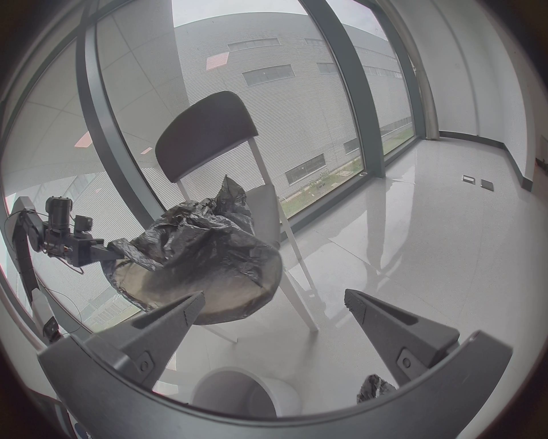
Query: distance camera pixel (258, 117)
A) 41 cm B) 68 cm
Result: B)
Query: Guess how far pixel (367, 279) is from the lens.
A) 5 cm B) 23 cm C) 50 cm D) 11 cm
Result: C)
Query: I'd like to know the distance between pixel (367, 279) and pixel (338, 287).
A) 12 cm B) 73 cm C) 22 cm D) 40 cm
Result: A)
Query: Order pixel (378, 133) and pixel (259, 121) by distance to the camera: which is closest?
A) pixel (259, 121) B) pixel (378, 133)
Result: A)
